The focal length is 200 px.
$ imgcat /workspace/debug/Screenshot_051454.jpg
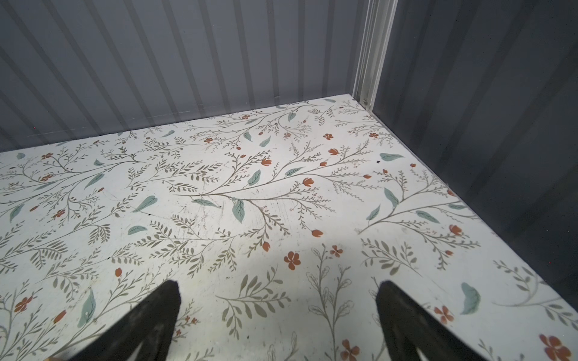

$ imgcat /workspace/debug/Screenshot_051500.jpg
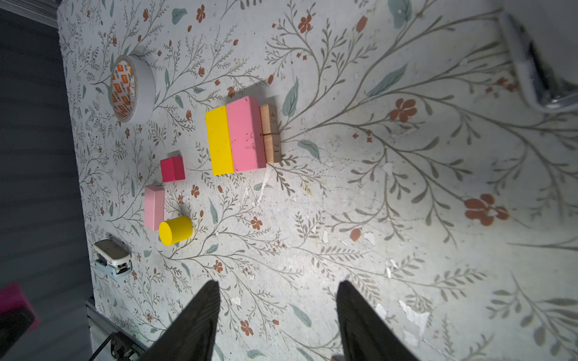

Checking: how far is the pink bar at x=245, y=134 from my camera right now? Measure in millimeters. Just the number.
181
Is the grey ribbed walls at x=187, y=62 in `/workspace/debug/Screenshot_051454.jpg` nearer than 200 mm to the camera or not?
no
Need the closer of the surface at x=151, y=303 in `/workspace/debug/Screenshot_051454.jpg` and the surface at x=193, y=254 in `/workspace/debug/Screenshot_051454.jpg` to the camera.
surface at x=151, y=303 in `/workspace/debug/Screenshot_051454.jpg`
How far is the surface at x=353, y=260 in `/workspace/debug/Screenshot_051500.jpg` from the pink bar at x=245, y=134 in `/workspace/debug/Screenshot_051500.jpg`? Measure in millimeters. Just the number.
136
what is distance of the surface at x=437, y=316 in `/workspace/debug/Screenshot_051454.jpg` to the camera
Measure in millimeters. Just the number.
165
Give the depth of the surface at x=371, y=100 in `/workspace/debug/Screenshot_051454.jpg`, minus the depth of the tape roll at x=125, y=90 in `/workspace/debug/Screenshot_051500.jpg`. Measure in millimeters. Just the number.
126
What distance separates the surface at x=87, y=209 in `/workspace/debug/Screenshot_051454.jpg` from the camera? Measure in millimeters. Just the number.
275
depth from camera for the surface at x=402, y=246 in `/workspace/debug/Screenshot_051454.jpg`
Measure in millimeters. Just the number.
206
